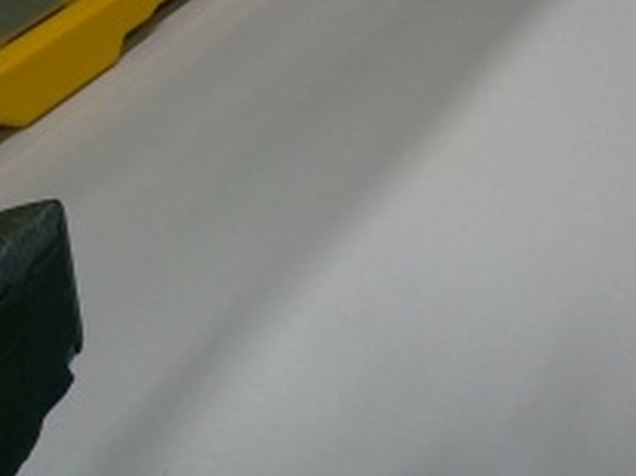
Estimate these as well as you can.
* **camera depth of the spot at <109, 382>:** 0.169 meters
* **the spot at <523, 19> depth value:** 0.255 meters
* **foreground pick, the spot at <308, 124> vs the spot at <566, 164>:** the spot at <566, 164>
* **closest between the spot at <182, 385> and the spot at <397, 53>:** the spot at <182, 385>
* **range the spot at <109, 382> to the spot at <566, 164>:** 0.143 meters
